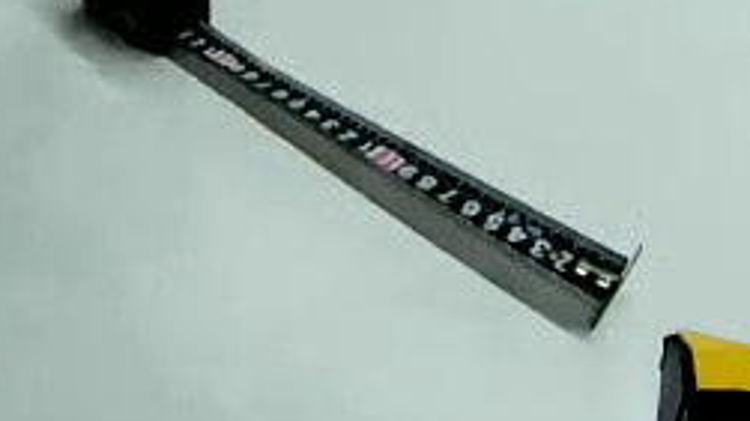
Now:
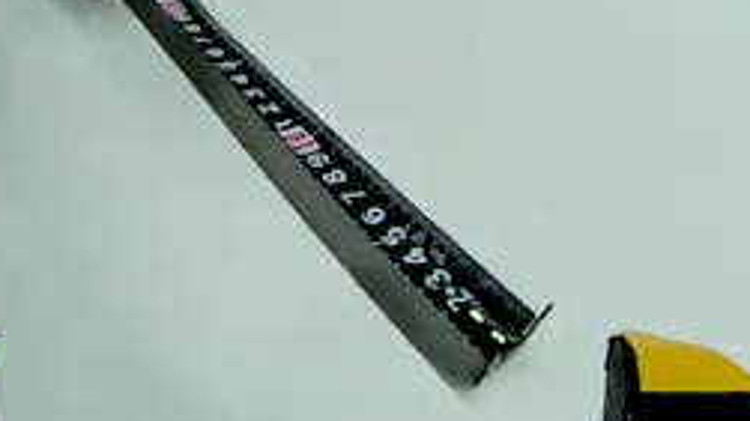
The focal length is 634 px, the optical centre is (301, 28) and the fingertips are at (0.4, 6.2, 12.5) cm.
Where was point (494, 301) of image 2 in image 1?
[591, 255]
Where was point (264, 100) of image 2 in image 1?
[341, 128]
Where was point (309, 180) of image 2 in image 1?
[406, 192]
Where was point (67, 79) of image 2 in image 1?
[138, 142]
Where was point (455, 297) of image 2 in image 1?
[559, 259]
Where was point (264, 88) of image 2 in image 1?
[337, 118]
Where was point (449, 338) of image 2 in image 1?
[562, 296]
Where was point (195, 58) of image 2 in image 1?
[260, 103]
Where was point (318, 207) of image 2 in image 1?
[418, 213]
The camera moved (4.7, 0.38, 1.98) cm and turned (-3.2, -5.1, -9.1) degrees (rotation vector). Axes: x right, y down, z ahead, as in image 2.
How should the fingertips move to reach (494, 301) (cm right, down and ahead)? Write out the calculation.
Same point in image 1: (591, 255)
Lens distortion: too large to triangulate
Estimated depth ~ 16.7 cm
Right of the camera ~ 5.6 cm
Down from the camera ~ 8.0 cm
From the fingertips = (right, down, depth) - fingertips = (5.6, 8.0, 16.7) - (0.4, 6.2, 12.5) = (5.2, 1.8, 4.2) cm
If I closed now, would that point be between the fingertips? no
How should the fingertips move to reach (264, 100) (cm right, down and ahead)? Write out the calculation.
Same point in image 1: (341, 128)
Lens distortion: small
Corrected for the turn = (341, 128) rotated by (3.2, 5.1, 9.1) degrees = (384, 102)
Disparity in x = 384 - 264 = 120 px
Pixels from centre = 384 - 301 = 83 px
Depth = (focal length * move right - pixels from centre * move ahead) / disparity = (634 * 4.7 - 83 * 1.98) / 120 = (2979.8 - 164.34) / 120 = 2815.46 / 120 = 23.5 cm
Right of the camera = (x - centre x) * depth / focal length = (264 - 301) * 23.5 / 634 = -1.4 cm
Down from the camera = (y - centre y) * depth / focal length = (100 - 28) * 23.5 / 634 = 2.7 cm
From the fingertips = (right, down, depth) - fingertips = (-1.4, 2.7, 23.5) - (0.4, 6.2, 12.5) = (-1.8, -3.5, 11.0) cm
If I closed now, would that point be between the fingertips? no
